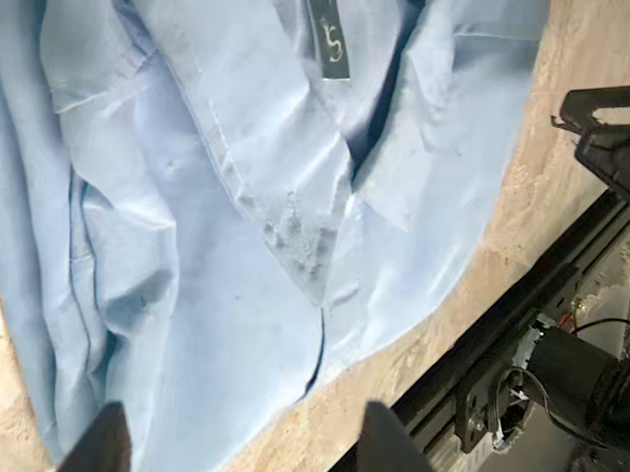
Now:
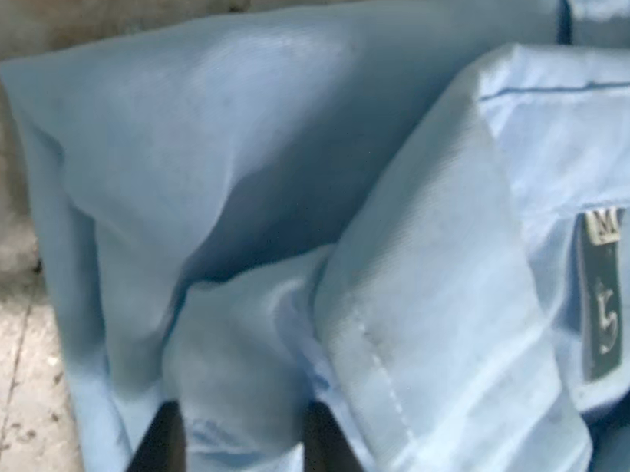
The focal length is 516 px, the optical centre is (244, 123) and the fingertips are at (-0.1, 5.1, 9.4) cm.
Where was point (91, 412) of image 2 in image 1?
out of view
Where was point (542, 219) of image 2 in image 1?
out of view
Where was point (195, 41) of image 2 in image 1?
out of view
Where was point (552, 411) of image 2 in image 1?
[305, 105]
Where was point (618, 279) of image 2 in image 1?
[339, 22]
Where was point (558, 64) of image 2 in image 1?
out of view
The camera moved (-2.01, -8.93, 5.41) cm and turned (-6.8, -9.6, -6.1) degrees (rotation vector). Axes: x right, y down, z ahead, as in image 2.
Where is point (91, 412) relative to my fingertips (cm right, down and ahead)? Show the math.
Same point in image 1: out of view, so can't triangulate
Depth ≈ 10.6 cm
Right of the camera ≈ -3.1 cm
Down from the camera ≈ 5.5 cm
From the fingertips = (right, down, depth) - fingertips = (-3.1, 5.5, 10.6) - (-0.1, 5.1, 9.4) = (-3.0, 0.4, 1.2) cm
Would closing now pinch that exact spot? maybe
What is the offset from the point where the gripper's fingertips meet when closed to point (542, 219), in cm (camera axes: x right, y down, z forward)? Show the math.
Same point in image 1: out of view, so can't triangulate
Depth ≈ 11.1 cm
Right of the camera ≈ 6.4 cm
Down from the camera ≈ 1.9 cm
From the fingertips = (right, down, depth) - fingertips = (6.4, 1.9, 11.1) - (-0.1, 5.1, 9.4) = (6.5, -3.2, 1.7) cm
Would closing now pinch that exact spot? no
